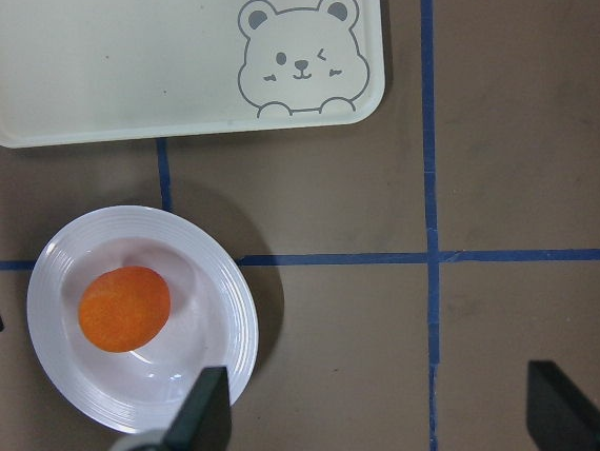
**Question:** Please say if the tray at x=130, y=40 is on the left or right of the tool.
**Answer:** Left!

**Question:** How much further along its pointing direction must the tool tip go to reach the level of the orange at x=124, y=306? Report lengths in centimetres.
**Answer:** Estimated 24.5cm.

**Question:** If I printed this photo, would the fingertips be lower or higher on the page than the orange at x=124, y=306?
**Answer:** In the photo, the fingertips appear lower than the orange at x=124, y=306.

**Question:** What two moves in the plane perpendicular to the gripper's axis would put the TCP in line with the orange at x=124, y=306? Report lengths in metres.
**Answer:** You'd move 0.193m to the left and 0.061m down.

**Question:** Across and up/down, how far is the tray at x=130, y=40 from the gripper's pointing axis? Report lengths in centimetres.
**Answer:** You'd move 20.2cm to the left and 16.8cm up.

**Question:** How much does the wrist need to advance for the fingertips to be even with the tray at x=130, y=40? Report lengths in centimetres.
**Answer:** I'd say 30.1cm.

